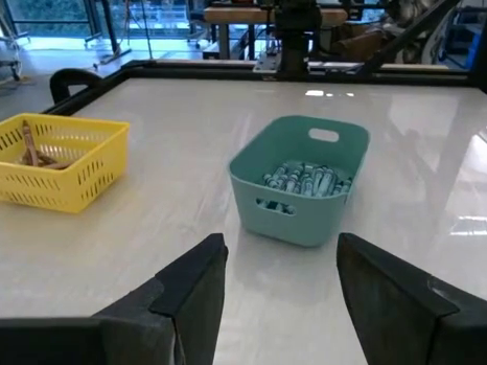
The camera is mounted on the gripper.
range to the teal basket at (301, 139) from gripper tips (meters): 0.302
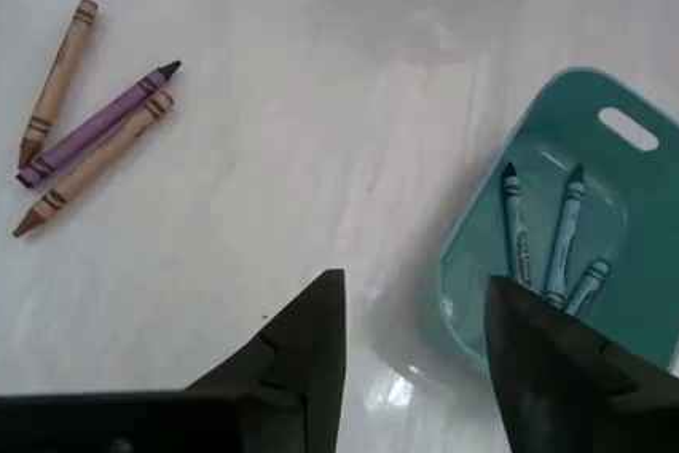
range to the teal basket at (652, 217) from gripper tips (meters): 0.221
